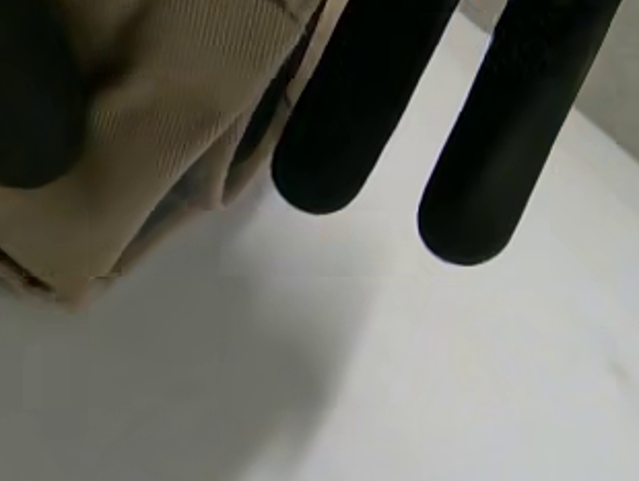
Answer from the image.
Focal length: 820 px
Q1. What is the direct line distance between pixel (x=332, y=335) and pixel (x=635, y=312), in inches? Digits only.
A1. 8.3

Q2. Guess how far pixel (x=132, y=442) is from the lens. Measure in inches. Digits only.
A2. 5.0

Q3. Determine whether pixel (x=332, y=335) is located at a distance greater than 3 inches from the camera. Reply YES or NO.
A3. YES

